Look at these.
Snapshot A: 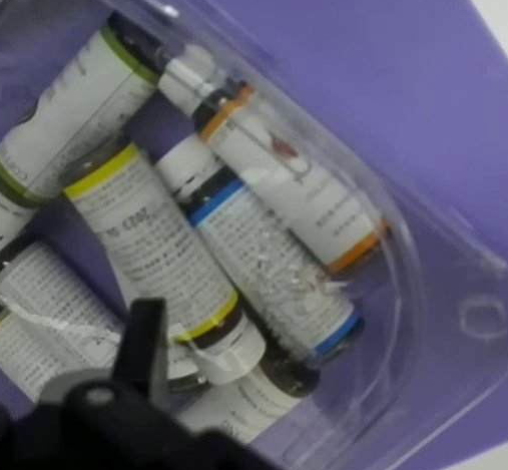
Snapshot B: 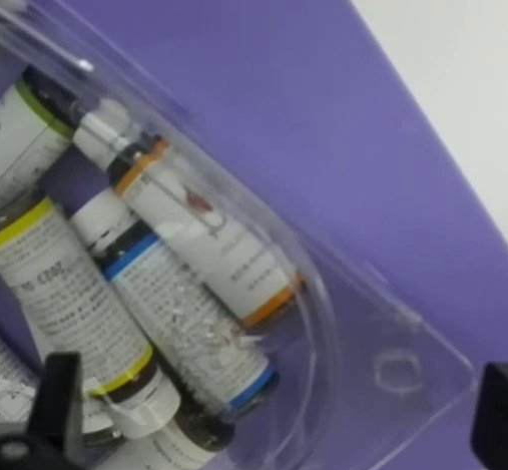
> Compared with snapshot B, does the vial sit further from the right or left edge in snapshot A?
Left
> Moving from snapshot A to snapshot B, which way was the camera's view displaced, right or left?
Right
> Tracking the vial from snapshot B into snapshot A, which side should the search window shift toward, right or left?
Right
